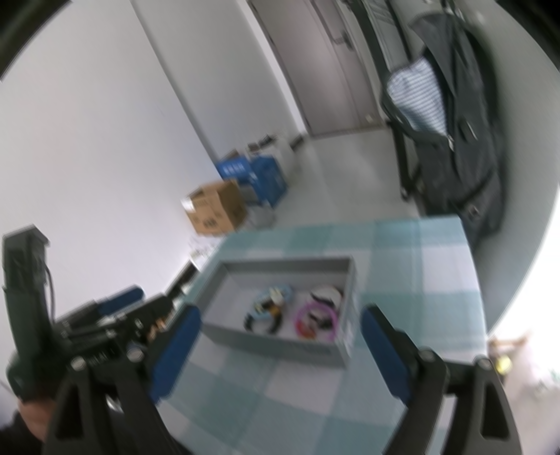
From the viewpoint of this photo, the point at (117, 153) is 83.0 centimetres away.
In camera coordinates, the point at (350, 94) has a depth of 195.7 centimetres.
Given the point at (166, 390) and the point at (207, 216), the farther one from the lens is the point at (207, 216).
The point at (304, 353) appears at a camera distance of 18.1 centimetres.
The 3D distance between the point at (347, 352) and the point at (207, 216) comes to 101.4 centimetres.
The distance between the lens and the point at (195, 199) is 105.0 centimetres.
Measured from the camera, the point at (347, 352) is 18.3 centimetres away.
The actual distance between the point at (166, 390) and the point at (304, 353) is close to 14.9 centimetres.
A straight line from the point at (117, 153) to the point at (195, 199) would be 47.4 centimetres long.
